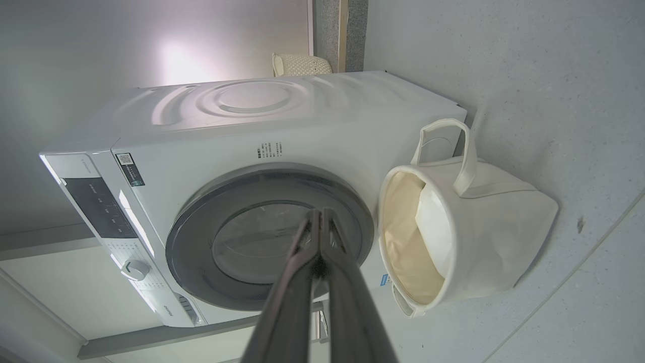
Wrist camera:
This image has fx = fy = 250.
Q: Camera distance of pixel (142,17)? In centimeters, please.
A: 96.7
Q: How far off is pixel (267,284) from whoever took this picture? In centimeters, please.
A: 67.0
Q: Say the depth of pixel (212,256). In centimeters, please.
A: 57.8
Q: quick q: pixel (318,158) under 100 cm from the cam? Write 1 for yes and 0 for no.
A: 1
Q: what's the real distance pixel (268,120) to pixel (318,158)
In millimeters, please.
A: 125
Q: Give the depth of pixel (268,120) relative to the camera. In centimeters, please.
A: 50.0
